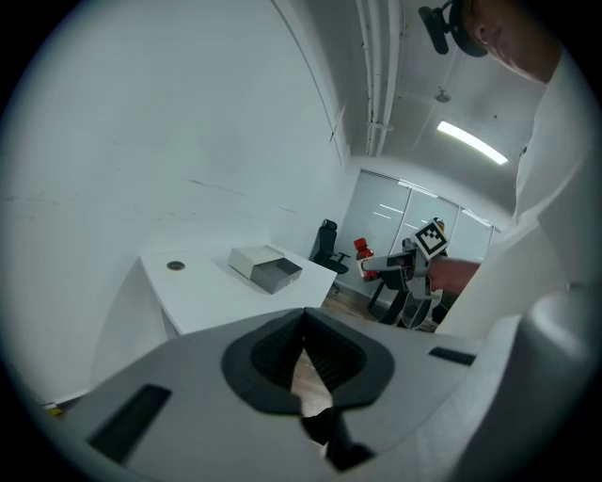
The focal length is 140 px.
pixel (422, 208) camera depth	194.1cm
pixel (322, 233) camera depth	206.3cm
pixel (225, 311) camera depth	32.0cm
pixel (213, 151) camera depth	45.5cm
